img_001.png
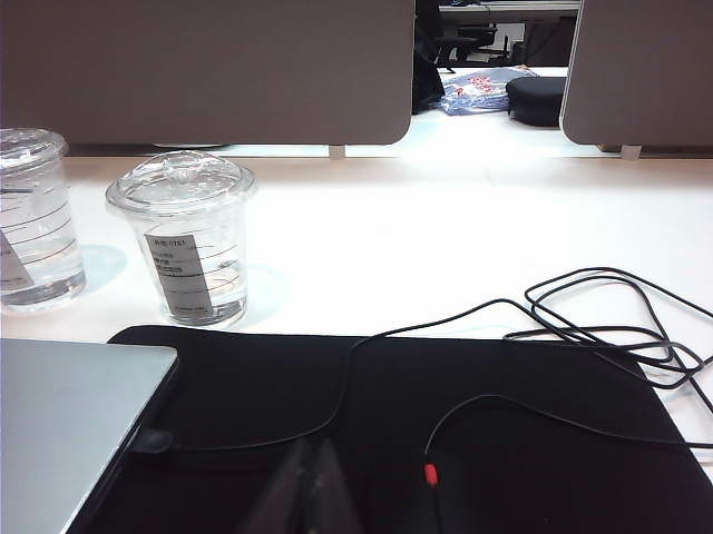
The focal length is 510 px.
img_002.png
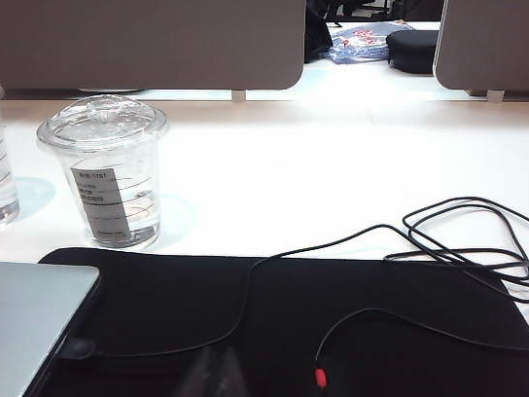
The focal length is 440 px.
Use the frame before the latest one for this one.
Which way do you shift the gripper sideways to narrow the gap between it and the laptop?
left
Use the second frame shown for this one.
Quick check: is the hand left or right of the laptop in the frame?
right
